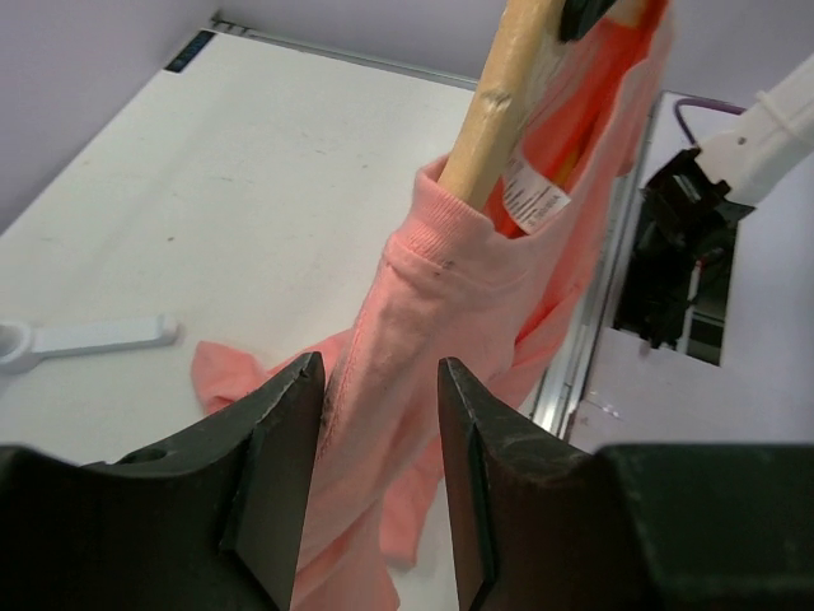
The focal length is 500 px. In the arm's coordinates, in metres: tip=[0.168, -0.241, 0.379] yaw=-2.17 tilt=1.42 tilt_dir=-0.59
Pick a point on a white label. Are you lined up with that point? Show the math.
White label: pixel (532, 197)
Spot straight below the gripper: (379, 366)
Error right in the picture ≈ 0.055 m
Error up in the picture ≈ 0.072 m
Picture right, in the arm's axes = (cos(yaw), sin(yaw)) = (cos(-2.17), sin(-2.17)) = (-0.564, -0.826)
Picture up, in the arm's axes = (-sin(yaw), cos(yaw)) = (0.826, -0.564)
Move = error right × picture right + error up × picture up = 0.055 × (-0.564, -0.826) + 0.072 × (0.826, -0.564) = (0.028, -0.086) m
New position = tip + move = (0.168, -0.241) + (0.028, -0.086) = (0.196, -0.327) m
Distance to move = √(0.028² + (-0.086)²) = 0.090 m
Lined up (within 0.02 m)? 0.090 ≥ 0.02, so no
